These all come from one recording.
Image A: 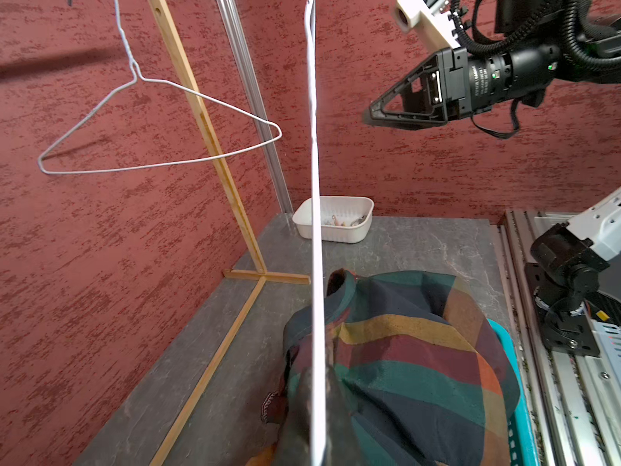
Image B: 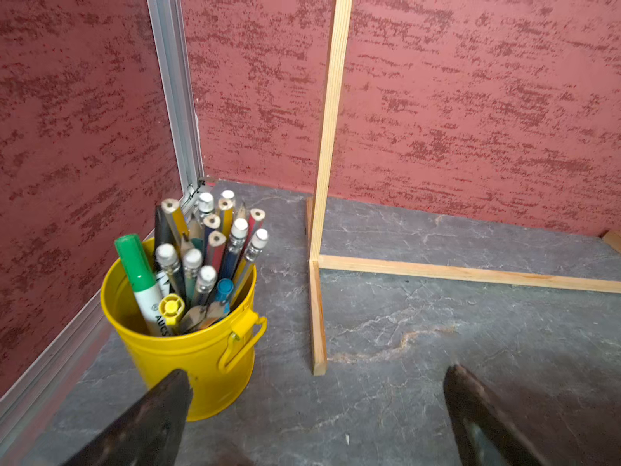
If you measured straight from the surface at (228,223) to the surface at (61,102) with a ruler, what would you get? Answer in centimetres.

27.7cm

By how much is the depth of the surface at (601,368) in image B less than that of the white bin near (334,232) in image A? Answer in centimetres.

47.5cm

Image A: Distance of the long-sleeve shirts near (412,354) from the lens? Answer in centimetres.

25.2cm

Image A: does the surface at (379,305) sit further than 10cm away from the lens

Yes

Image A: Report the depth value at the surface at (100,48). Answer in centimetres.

47.7cm

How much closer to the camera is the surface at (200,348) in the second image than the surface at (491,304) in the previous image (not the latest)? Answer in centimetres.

36.7cm

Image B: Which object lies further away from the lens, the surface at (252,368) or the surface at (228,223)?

The surface at (252,368)

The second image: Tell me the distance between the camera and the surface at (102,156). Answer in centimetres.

32.3cm

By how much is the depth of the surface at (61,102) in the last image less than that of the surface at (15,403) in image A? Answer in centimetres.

15.1cm

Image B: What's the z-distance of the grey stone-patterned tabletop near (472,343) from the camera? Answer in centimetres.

30.1cm

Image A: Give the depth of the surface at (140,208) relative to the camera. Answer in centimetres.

55.8cm

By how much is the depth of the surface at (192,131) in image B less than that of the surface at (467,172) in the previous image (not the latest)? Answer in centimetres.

25.9cm

